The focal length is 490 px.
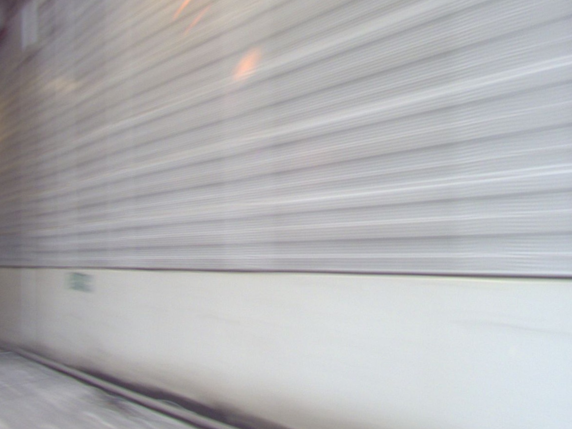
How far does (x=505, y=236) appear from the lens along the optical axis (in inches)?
97.4

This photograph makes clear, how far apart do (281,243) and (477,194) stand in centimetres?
147

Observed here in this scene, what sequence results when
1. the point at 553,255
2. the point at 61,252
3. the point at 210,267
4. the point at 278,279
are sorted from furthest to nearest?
the point at 61,252, the point at 210,267, the point at 278,279, the point at 553,255

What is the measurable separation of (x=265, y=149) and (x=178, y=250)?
1347mm

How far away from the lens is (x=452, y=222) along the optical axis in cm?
267

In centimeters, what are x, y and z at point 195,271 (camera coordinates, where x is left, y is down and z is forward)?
(78, 48, 425)

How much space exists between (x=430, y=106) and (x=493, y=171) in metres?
0.52

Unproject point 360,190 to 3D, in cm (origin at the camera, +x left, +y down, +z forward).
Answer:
(-48, -15, 313)

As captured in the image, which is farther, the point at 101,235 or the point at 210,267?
the point at 101,235

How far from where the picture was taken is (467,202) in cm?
263

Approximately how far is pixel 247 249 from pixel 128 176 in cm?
194

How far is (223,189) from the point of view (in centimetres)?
403

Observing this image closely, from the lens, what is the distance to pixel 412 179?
288cm

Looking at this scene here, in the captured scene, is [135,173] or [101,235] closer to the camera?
[135,173]

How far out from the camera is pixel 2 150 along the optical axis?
8.26 meters

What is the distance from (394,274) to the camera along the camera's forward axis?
2.91 metres

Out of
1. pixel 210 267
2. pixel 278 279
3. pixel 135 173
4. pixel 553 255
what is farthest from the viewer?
pixel 135 173

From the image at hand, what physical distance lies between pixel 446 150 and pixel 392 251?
65 centimetres

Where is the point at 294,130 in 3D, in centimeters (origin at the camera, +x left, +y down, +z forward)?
(-6, -57, 350)

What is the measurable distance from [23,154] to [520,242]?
281 inches

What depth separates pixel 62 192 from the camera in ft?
20.7

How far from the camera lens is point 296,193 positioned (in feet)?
11.4

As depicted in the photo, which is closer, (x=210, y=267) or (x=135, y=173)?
(x=210, y=267)
